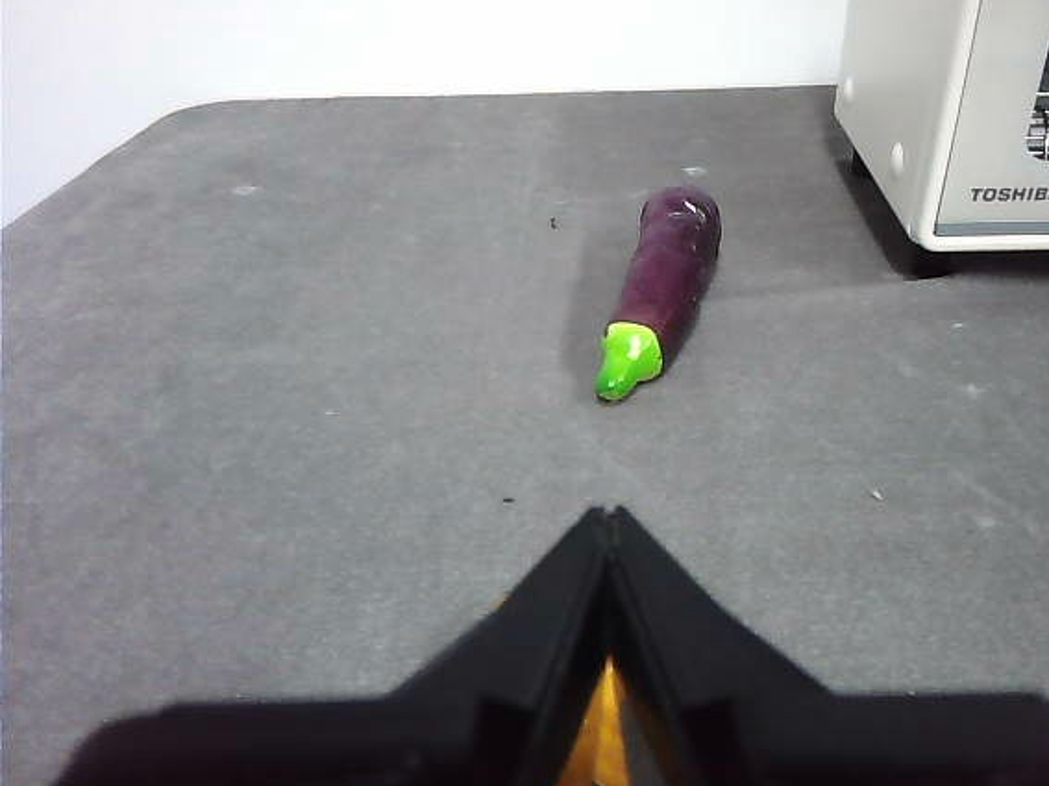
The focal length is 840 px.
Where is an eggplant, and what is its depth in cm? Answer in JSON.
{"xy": [676, 254], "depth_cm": 40.1}
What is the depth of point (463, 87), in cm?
75.4
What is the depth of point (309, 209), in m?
0.55
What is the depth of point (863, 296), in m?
0.42
